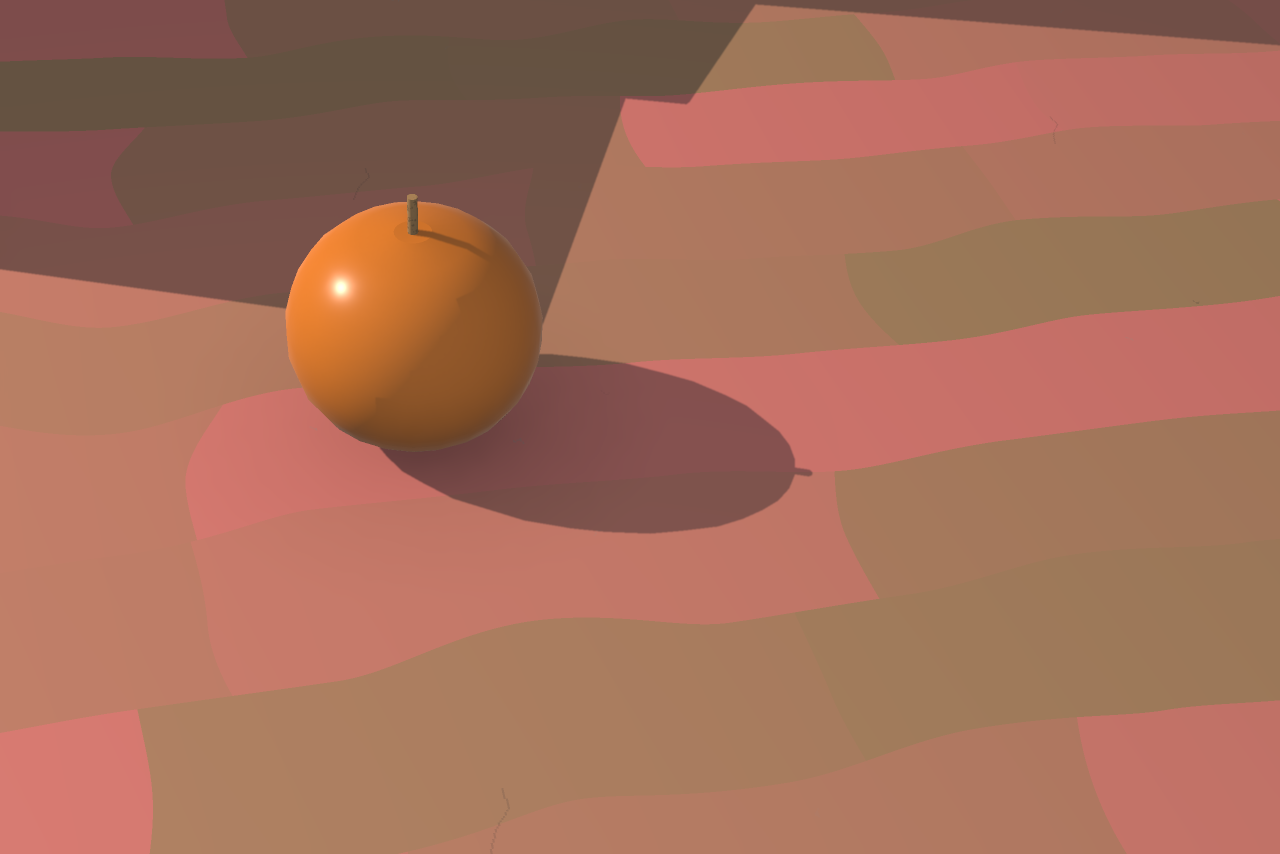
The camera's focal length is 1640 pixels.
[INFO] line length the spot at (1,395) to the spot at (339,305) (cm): 10.6
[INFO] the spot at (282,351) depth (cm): 44.8
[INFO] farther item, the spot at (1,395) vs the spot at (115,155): spot at (115,155)
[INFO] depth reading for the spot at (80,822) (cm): 33.6
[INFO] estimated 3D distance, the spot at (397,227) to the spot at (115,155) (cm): 15.9
